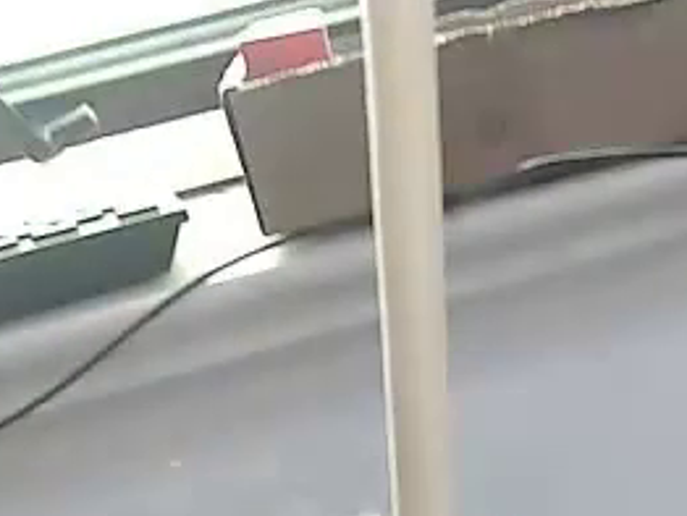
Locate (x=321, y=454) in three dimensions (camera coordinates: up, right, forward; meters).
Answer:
(-0.073, -0.009, 0.436)

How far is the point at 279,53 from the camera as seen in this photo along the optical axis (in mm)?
413

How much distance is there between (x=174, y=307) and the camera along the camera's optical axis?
0.381 m

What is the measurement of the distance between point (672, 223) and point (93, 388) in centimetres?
20.1

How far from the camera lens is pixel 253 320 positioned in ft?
1.280

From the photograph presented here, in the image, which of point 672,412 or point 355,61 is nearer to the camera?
point 355,61

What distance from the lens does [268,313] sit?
1.280ft

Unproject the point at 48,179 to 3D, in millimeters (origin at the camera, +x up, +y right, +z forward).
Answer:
(44, -169, 708)

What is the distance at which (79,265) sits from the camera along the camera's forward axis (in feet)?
1.281

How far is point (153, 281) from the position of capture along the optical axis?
1.290 ft

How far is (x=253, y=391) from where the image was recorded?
16.70 inches

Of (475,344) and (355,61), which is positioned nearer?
(355,61)

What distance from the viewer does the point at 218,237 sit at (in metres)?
0.407

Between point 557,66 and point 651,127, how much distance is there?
39 millimetres

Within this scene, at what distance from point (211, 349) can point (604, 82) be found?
0.154m

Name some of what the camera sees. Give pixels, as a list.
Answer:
- chopstick (397, 158)

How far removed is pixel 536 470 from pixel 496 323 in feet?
0.212
